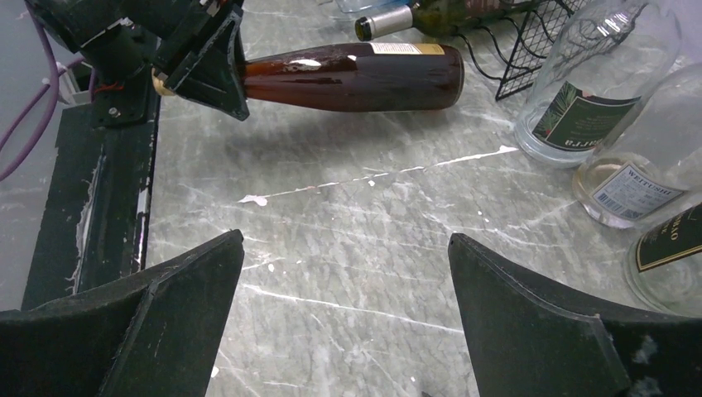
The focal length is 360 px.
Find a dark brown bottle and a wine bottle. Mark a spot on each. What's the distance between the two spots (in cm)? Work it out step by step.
Dark brown bottle: at (354, 76), depth ≈ 37.1 cm
Wine bottle: at (437, 16), depth ≈ 44.9 cm
Offset in the image plane ≈ 14.5 cm
Depth offset = 44.9 - 37.1 = 7.8 cm
Distance = √(offset in the image plane² + depth offset²) = √(14.5² + 7.8²) = 16.5 cm
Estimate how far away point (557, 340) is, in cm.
6.8
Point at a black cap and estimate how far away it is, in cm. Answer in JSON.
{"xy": [364, 28], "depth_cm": 43.6}
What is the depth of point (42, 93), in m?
0.49
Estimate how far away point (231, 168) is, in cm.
42.9
